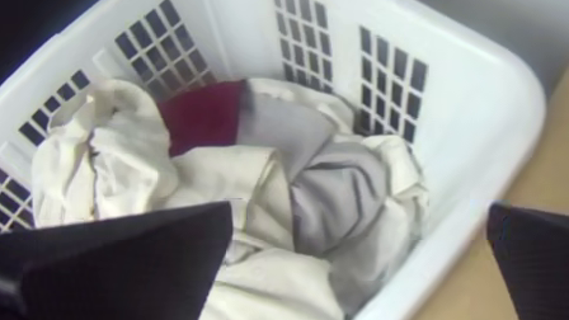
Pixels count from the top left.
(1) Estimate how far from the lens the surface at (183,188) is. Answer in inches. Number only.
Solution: 14.1
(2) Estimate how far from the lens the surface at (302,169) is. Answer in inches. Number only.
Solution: 16.3
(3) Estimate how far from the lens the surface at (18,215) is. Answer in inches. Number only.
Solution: 18.3
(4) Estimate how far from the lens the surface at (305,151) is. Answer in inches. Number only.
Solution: 16.7
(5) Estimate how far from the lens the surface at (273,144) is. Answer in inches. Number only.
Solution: 17.2
